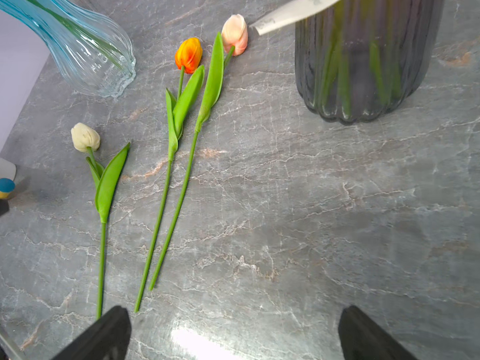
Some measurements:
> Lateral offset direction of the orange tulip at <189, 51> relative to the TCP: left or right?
left
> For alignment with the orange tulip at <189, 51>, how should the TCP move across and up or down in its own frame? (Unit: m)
The sideways and vertical offset from the gripper's axis to the orange tulip at <189, 51> is 0.060 m left and 0.113 m up.
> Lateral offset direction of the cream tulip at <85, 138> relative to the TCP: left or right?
left
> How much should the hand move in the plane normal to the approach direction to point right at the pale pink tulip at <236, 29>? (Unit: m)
It's 0.002 m right and 0.133 m up in the gripper's frame.
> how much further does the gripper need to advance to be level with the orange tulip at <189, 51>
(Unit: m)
Approximately 0.284 m.
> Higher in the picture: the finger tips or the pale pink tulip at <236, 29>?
The pale pink tulip at <236, 29> is higher in the picture.
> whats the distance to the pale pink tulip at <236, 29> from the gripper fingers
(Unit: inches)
The gap is 11.7 in.
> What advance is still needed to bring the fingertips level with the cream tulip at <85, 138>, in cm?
26.7 cm from the fingertips.
